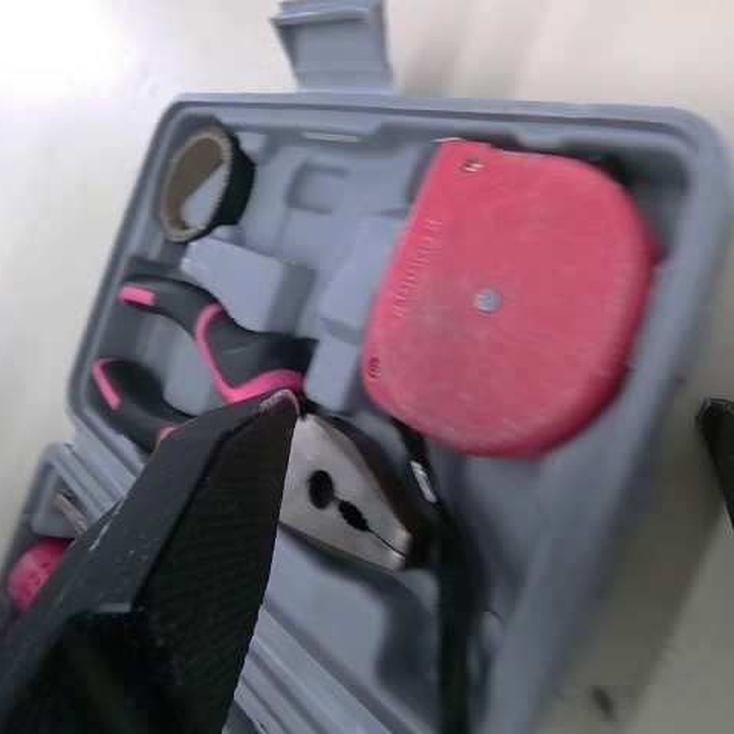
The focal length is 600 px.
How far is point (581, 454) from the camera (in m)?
0.095
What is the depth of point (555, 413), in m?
0.098
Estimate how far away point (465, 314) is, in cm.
11.3
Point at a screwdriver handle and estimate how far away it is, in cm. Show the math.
Position in the image: (133, 401)
Opposite edges: (110, 419), (155, 378)
Apparent span = √((155 − 110)² + (419 − 378)²) = 61 px
True span ≈ 1.9 cm
Depth = focal length × true span / apparent span = 600 × 1.9 / 61 = 18.7 cm
